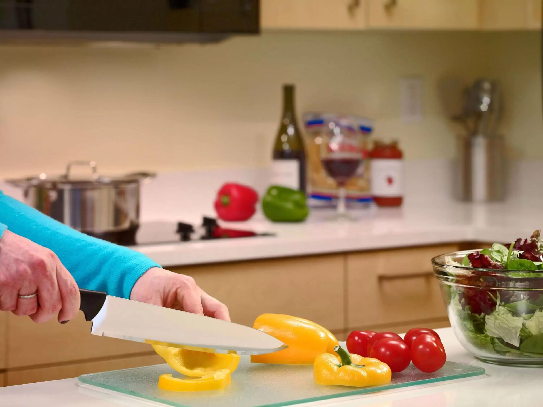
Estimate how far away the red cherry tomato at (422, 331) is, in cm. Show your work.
Edge pixels: (403, 341), (435, 332)
Physical span ≈ 4.4 cm
Span in pixels = √((435 - 403)² + (341 - 332)²) = 33 px
Focal length ≈ 1260 px
Depth = focal length · physical span / span in pixels = 1260 · 4.4 / 33 = 168.0 cm
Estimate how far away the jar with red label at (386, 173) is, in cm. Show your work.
Edge pixels: (385, 142), (385, 206)
Physical span ≈ 15.5 cm
Span in pixels = 206 - 142 = 64 px
Depth = focal length · physical span / span in pixels = 1260 · 15.5 / 64 = 305.2 cm
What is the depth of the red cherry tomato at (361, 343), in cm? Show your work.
Edge pixels: (348, 334), (374, 334)
Physical span ≈ 3.5 cm
Span in pixels = 374 - 348 = 26 px
Depth = focal length · physical span / span in pixels = 1260 · 3.5 / 26 = 169.6 cm
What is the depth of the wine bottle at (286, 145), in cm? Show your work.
Edge pixels: (289, 83), (289, 187)
Physical span ≈ 24.0 cm
Span in pixels = 187 - 83 = 104 px
Depth = focal length · physical span / span in pixels = 1260 · 24.0 / 104 = 290.8 cm
